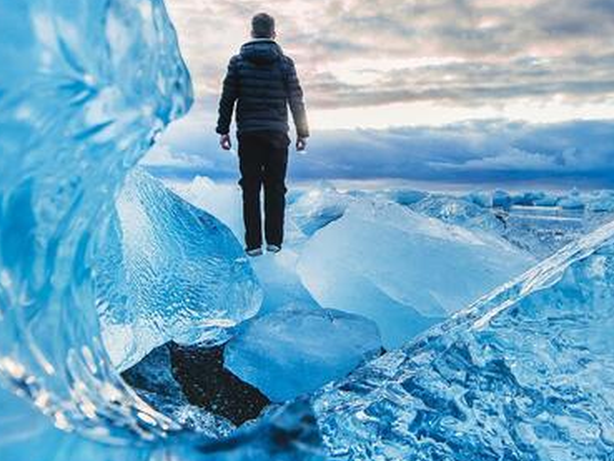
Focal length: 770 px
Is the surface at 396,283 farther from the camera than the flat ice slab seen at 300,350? Yes
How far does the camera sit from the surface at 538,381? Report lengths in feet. I'd estimate 7.9 ft.
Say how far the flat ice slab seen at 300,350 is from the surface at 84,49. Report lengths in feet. approx 7.1 ft
